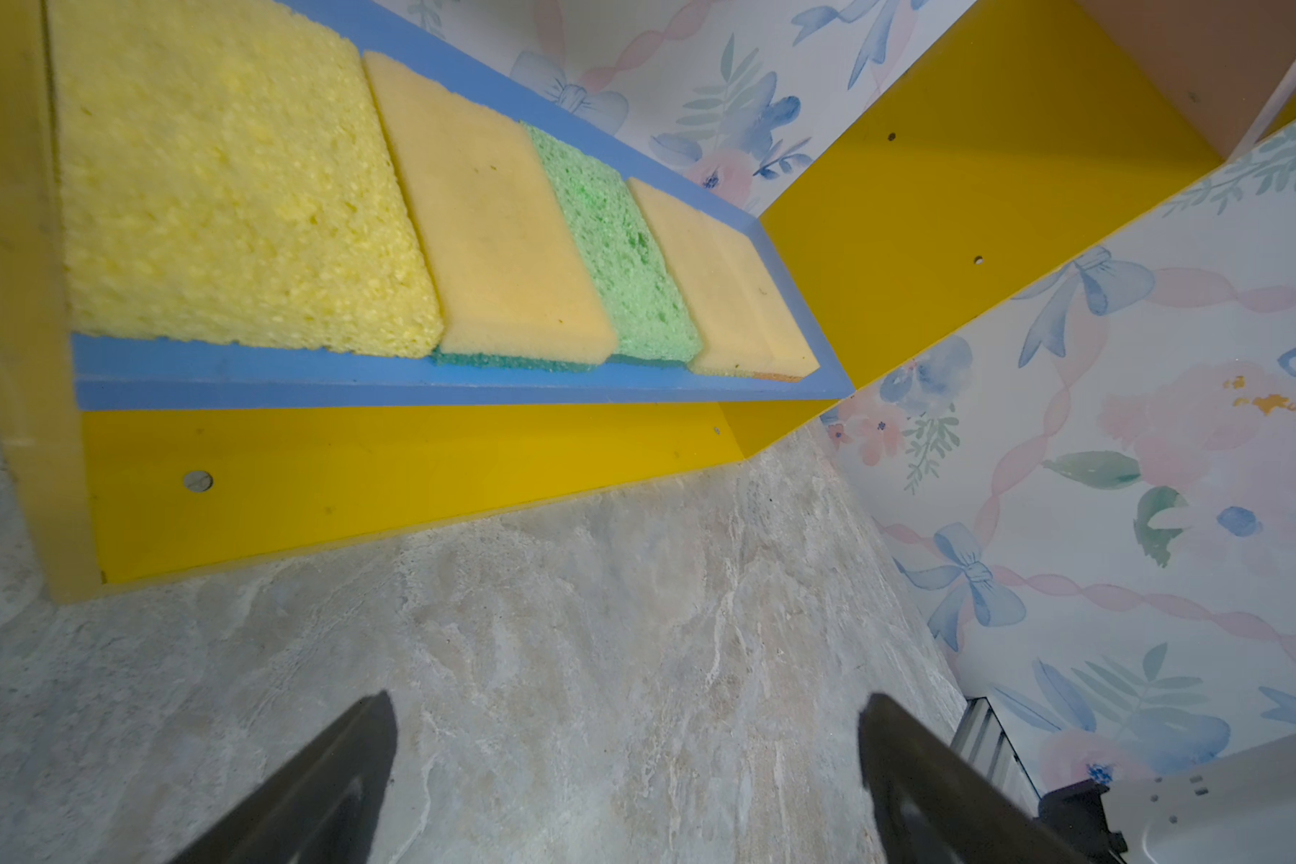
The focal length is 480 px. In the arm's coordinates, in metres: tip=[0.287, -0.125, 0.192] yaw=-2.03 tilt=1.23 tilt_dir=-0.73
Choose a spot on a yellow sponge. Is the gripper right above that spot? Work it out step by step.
Yellow sponge: at (749, 331)
Where the gripper would land: (359, 799)
Offset right in the image ≈ 0.111 m
Offset up in the image ≈ 0.212 m
Image right, in the arm's axes = (cos(yaw), sin(yaw)) = (cos(-2.03), sin(-2.03)) = (-0.443, -0.896)
Image up, in the arm's axes = (-sin(yaw), cos(yaw)) = (0.896, -0.443)
Move = offset right × image right + offset up × image up = 0.111 × (-0.443, -0.896) + 0.212 × (0.896, -0.443) = (0.141, -0.193) m
Goal = tip + move = (0.287, -0.125) + (0.141, -0.193) = (0.428, -0.318) m
Length of the move = √(0.141² + (-0.193)²) = 0.239 m
Lined up (within 0.02 m)? 0.239 ≥ 0.02, so no
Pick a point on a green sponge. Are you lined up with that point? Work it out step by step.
Green sponge: at (619, 250)
Where the gripper would land: (359, 799)
Offset right in the image ≈ 0.013 m
Offset up in the image ≈ 0.197 m
Image right, in the arm's axes = (cos(yaw), sin(yaw)) = (cos(-2.03), sin(-2.03)) = (-0.443, -0.896)
Image up, in the arm's axes = (-sin(yaw), cos(yaw)) = (0.896, -0.443)
Move = offset right × image right + offset up × image up = 0.013 × (-0.443, -0.896) + 0.197 × (0.896, -0.443) = (0.171, -0.099) m
Goal = tip + move = (0.287, -0.125) + (0.171, -0.099) = (0.458, -0.224) m
Length of the move = √(0.171² + (-0.099)²) = 0.198 m
Lined up (within 0.02 m)? 0.198 ≥ 0.02, so no
